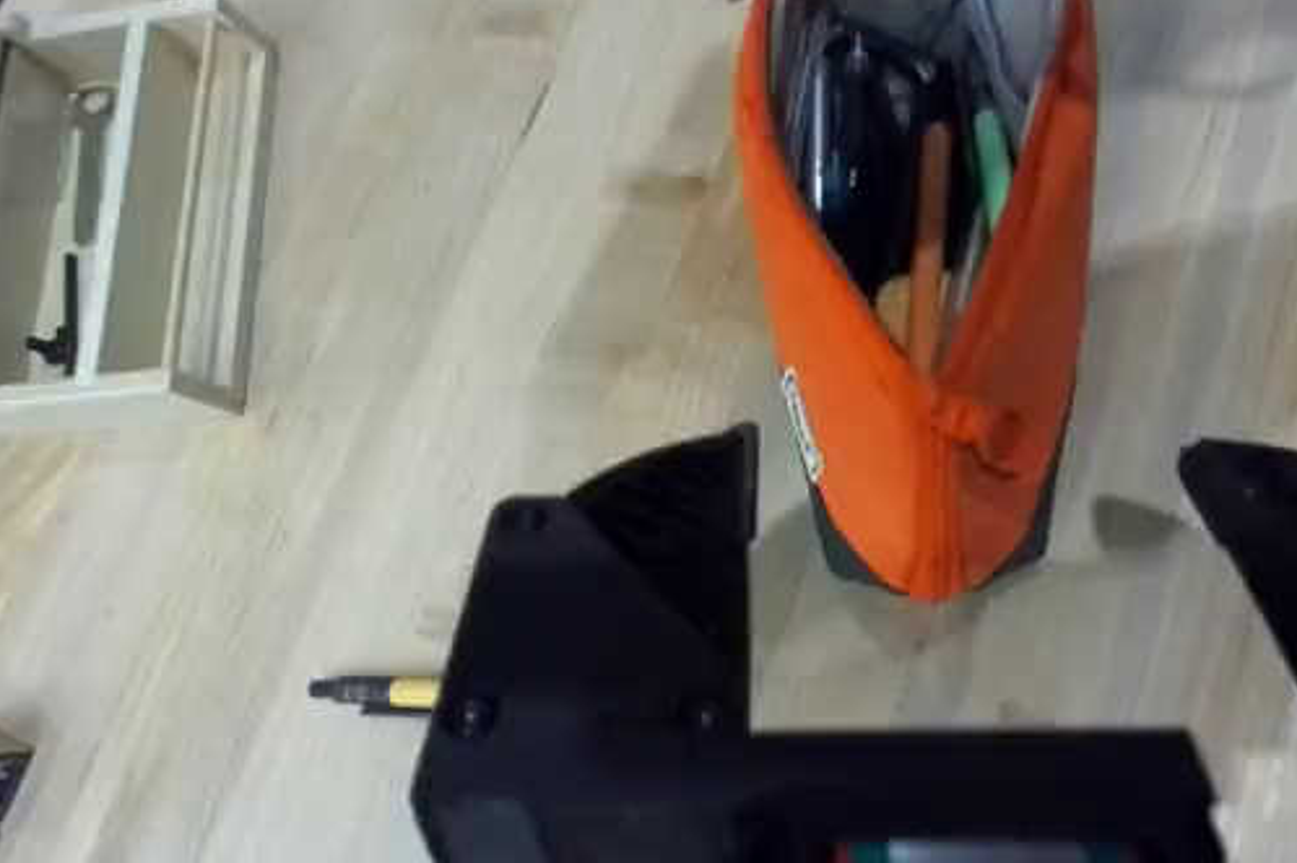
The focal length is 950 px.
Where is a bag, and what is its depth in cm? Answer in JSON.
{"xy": [929, 443], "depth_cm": 26.5}
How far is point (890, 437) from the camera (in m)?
0.272
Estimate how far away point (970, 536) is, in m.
0.284
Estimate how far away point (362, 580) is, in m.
0.381
